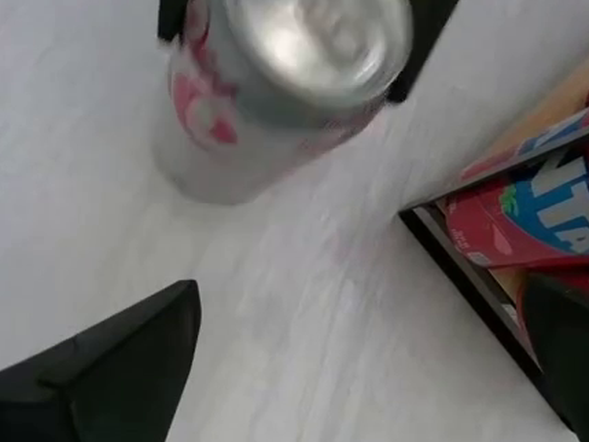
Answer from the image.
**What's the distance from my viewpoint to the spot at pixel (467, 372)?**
28.7 centimeters

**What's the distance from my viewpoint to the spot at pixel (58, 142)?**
25.8 centimeters

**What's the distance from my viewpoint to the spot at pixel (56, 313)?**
24.3 centimeters

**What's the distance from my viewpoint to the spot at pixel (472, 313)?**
29.5 centimeters

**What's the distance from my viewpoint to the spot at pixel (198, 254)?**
26.4 centimeters

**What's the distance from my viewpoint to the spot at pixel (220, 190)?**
22.5 centimeters

